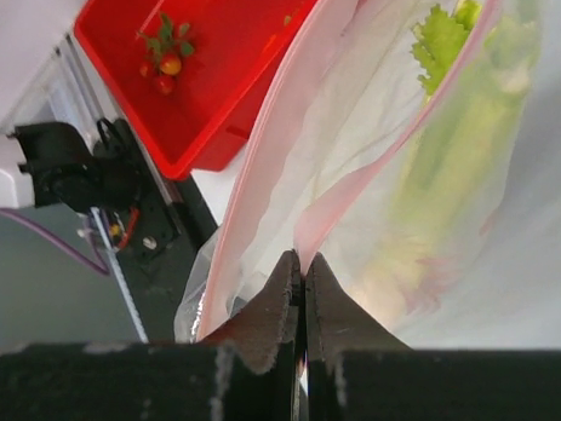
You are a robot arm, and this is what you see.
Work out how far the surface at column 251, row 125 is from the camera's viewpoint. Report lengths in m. 0.515m
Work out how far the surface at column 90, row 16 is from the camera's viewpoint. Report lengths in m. 0.597m
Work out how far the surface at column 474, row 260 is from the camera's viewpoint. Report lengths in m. 0.383m
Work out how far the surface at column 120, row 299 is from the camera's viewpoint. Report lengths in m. 0.610m
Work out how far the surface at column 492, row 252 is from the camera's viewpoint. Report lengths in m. 0.377m
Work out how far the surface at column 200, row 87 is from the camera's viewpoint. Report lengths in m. 0.575m
